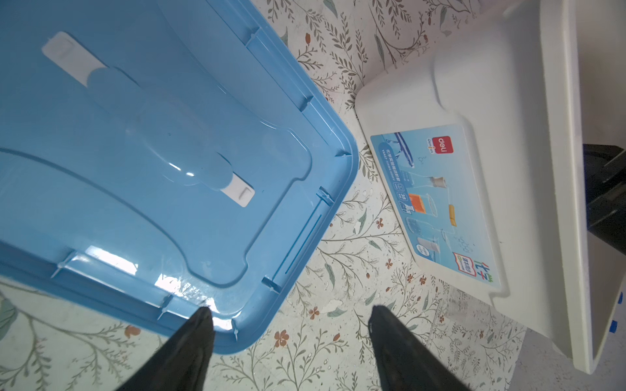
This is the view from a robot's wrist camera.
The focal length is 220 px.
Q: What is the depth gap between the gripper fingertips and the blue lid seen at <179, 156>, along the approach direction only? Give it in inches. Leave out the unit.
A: 4.4
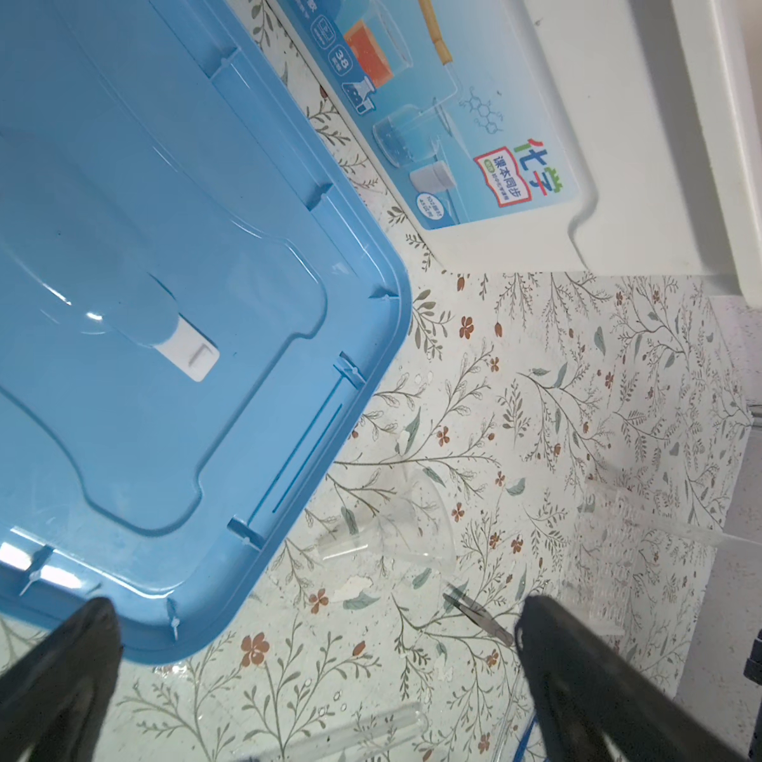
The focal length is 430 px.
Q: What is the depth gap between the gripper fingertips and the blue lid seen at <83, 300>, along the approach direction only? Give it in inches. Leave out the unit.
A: 4.6
